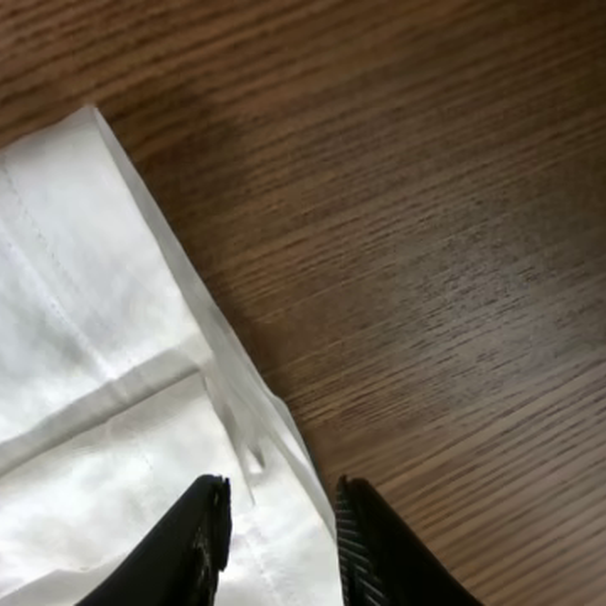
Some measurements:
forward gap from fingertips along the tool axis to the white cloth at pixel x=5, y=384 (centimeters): 3.9
